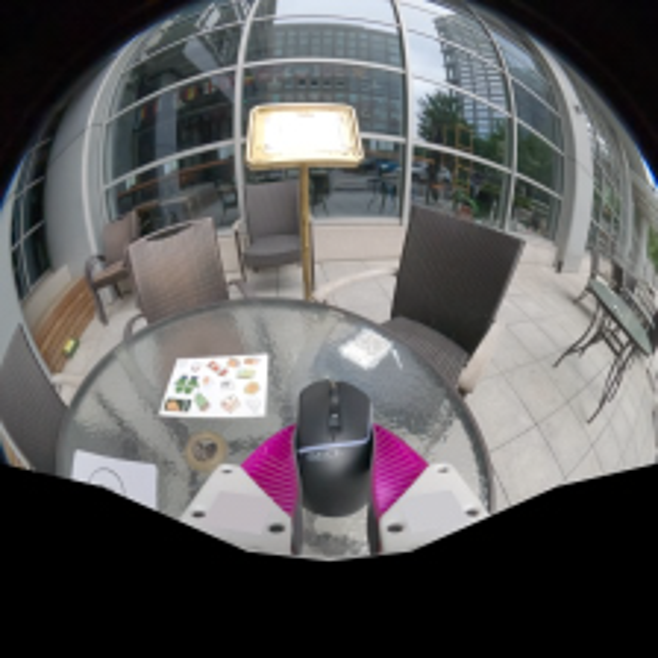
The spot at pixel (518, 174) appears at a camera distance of 2.3 m.
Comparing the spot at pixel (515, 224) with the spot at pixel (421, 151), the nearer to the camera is the spot at pixel (421, 151).
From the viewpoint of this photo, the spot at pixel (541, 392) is 1.3 m away.
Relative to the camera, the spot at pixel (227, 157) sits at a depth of 2.2 m.
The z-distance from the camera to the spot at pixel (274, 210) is 2.2 m.
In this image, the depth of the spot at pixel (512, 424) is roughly 1.1 m.
